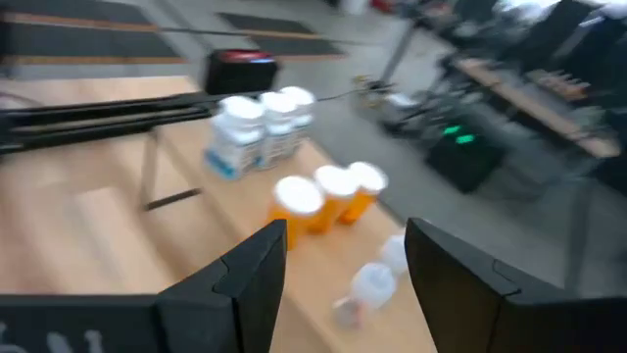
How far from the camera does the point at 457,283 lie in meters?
0.07

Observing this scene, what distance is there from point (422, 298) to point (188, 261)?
16.36 inches

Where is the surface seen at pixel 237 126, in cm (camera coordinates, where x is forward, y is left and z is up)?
(34.7, 8.7, 5.7)

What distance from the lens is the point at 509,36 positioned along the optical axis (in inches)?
91.15

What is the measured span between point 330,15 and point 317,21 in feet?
1.74

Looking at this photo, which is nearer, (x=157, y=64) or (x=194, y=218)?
(x=194, y=218)

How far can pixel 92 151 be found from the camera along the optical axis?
1.671ft

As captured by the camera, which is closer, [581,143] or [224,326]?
[224,326]

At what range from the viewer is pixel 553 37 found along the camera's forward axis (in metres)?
2.15

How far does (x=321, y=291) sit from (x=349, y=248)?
0.08 meters

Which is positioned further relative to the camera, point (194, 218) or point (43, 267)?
point (194, 218)

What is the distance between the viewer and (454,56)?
2.29 m

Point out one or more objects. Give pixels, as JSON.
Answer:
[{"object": "clear bottles", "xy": [377, 275]}]

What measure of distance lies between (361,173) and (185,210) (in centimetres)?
29.4

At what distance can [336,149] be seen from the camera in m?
2.17

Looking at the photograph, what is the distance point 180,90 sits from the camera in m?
0.73

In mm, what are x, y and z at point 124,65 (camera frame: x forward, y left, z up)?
(1933, 1183, 702)

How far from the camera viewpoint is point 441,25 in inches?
102.66
